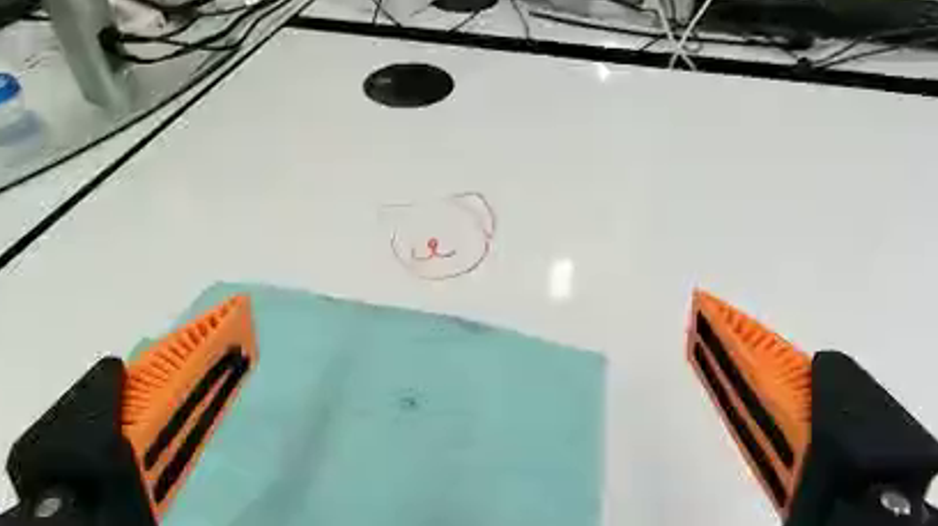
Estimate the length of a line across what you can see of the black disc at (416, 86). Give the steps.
Physical size ≈ 8.7 cm
Edges: (364, 86), (454, 86)
Size in pixels = 454 - 364 = 90 px
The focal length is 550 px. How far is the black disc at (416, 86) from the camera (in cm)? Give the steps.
Depth = focal length * physical size / size in pixels = 550 * 8.7 / 90 = 53.2 cm
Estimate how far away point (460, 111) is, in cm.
49.8
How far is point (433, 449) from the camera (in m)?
0.255
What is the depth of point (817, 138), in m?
0.466
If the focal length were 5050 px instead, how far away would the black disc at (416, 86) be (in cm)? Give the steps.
Depth = focal length * physical size / size in pixels = 5050 * 8.7 / 90 = 488.2 cm
